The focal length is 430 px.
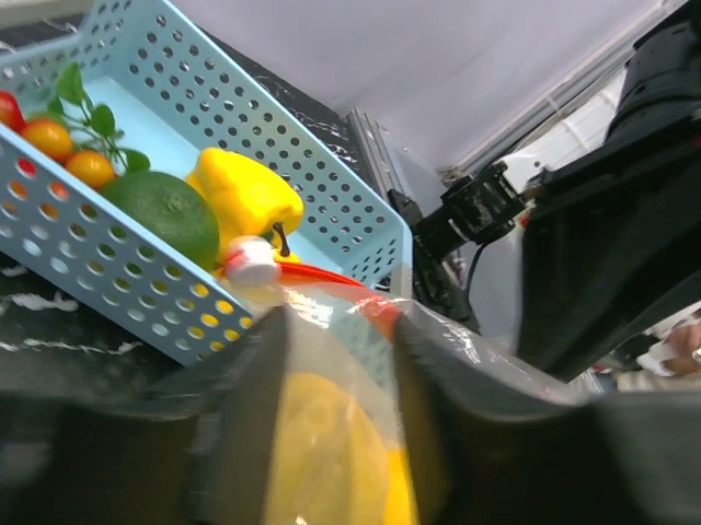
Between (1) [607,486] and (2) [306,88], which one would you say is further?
(2) [306,88]

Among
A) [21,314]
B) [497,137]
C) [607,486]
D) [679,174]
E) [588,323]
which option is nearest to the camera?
[607,486]

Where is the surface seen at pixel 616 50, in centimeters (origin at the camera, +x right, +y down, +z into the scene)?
(46.6, -36.6, 72.2)

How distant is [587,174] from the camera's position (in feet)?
0.68

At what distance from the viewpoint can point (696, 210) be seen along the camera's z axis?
0.540 feet

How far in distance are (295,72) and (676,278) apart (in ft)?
1.98

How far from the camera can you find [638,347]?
3.344 feet

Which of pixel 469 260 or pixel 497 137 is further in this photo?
pixel 497 137

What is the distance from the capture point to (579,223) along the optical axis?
0.687ft

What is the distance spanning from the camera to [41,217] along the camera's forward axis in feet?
0.64

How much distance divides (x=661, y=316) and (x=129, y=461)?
0.21m

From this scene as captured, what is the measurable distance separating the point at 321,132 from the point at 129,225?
1.461 ft

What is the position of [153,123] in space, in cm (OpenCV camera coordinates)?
(-15.9, -12.0, 36.0)

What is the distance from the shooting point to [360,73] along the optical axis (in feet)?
2.25

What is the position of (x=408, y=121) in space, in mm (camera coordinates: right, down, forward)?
(120, -264, 788)

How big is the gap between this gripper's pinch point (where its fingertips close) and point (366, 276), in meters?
0.25

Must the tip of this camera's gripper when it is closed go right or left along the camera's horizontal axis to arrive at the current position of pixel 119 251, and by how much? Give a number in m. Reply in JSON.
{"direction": "left", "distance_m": 0.103}

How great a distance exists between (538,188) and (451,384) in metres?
0.17

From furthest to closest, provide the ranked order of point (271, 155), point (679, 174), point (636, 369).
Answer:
point (636, 369)
point (271, 155)
point (679, 174)

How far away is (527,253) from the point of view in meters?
0.23

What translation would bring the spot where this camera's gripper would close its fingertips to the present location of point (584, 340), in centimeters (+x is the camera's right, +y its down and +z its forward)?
(11.1, 1.5, 4.4)

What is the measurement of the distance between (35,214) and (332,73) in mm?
567

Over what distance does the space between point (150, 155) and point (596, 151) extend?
0.30m

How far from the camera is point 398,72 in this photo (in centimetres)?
70.0

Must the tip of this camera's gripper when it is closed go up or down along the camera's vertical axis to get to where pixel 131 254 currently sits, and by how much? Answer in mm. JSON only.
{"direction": "up", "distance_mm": 24}

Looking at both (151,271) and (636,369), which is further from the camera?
(636,369)

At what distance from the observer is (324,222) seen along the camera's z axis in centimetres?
41.4
